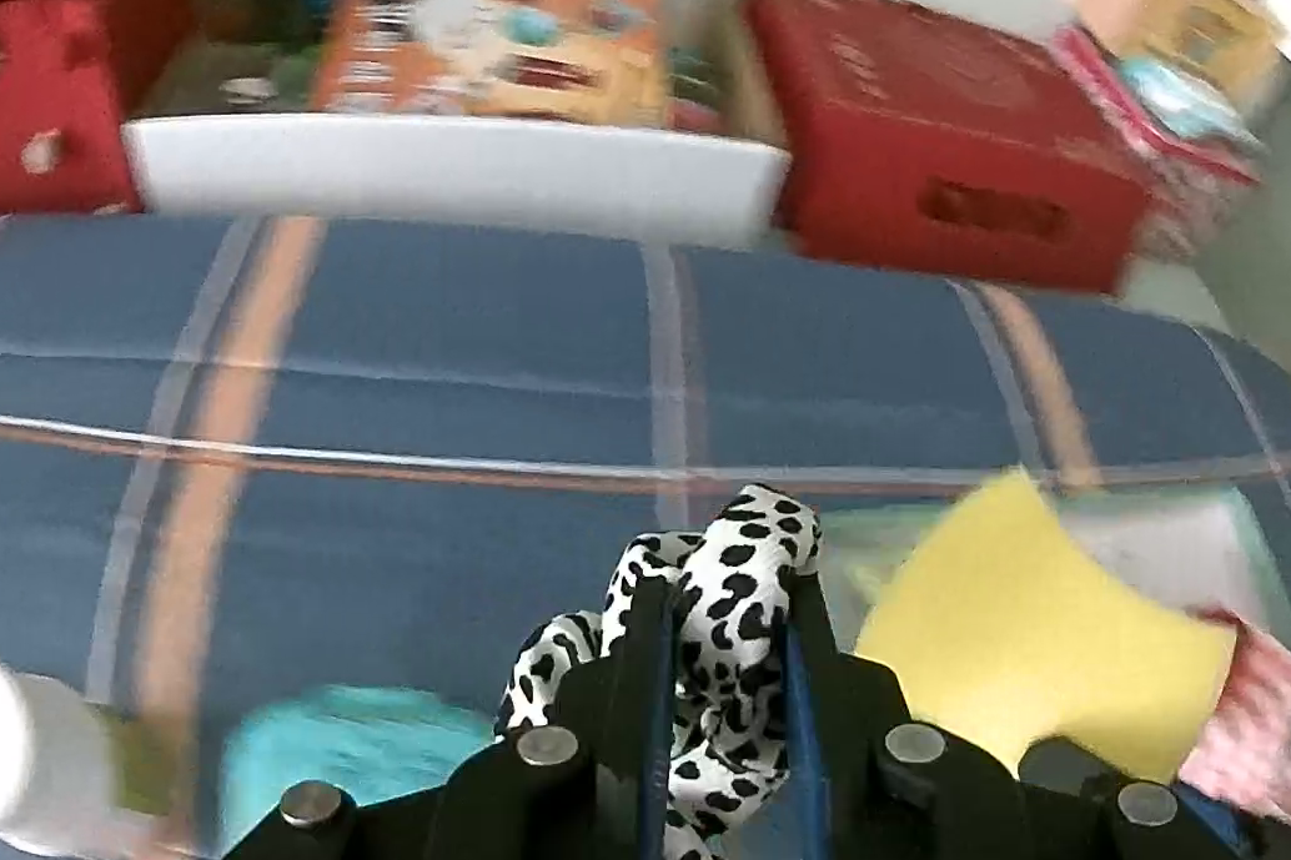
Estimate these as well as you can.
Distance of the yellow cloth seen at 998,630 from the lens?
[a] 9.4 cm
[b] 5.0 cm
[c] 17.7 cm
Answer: [c] 17.7 cm
